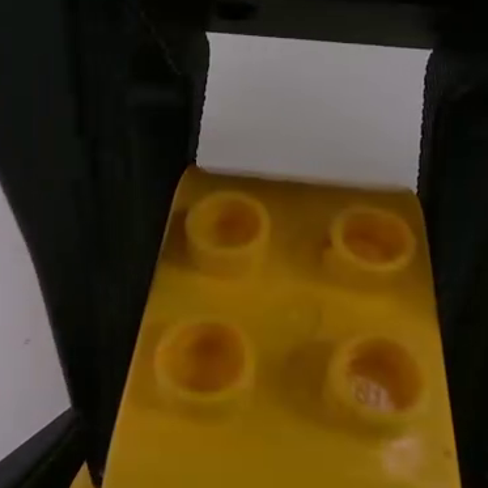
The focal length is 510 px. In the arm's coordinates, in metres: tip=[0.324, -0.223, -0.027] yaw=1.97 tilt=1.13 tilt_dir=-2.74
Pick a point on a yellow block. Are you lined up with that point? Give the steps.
Yellow block: pixel (300, 374)
Where the gripper would land, going straight down: (255, 432)
Error right in the picture ≈ 0.006 m
Error up in the picture ≈ -0.010 m, after correcting for the viewing angle (in raw pixels, the point is above the landing spot)
Picture right, in the arm's axes = (cos(yaw), sin(yaw)) = (cos(1.97), sin(1.97)) = (-0.389, 0.921)
Picture up, in the arm's axes = (-sin(yaw), cos(yaw)) = (-0.921, -0.389)
Move = error right * picture right + error up * picture up = 0.006 * (-0.389, 0.921) + (-0.010) * (-0.921, -0.389) = (0.007, 0.009) m
Goal = tip + move = (0.324, -0.223) + (0.007, 0.009) = (0.331, -0.214) m
Distance to move = sqrt(0.007^2 + 0.009^2) = 0.011 m
Lined up (within 0.02 m)? 0.011 < 0.02, so yes
